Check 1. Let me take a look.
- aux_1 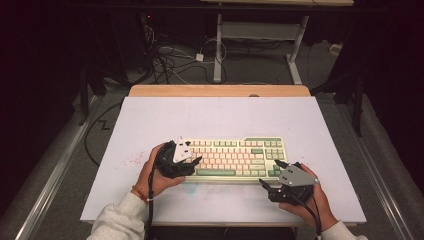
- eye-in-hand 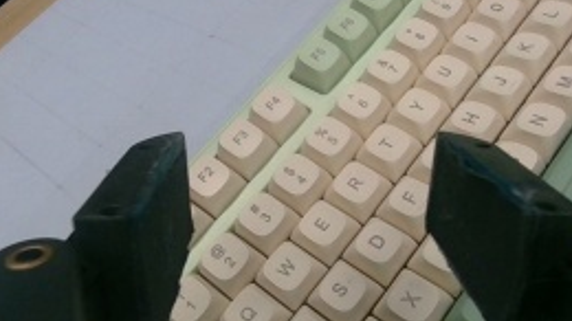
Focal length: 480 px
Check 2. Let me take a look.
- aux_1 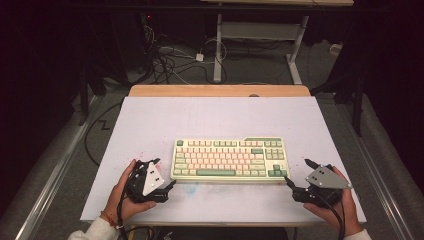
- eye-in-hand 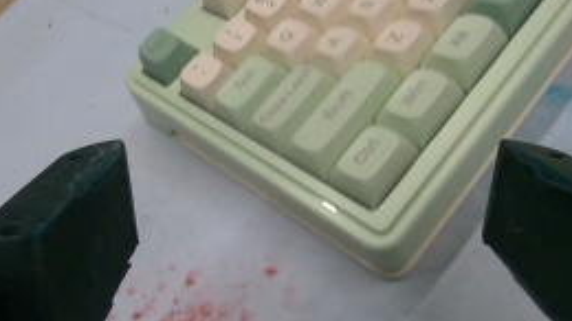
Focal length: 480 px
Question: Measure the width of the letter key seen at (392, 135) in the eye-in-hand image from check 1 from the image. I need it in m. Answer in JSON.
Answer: {"answer_m": 0.016}

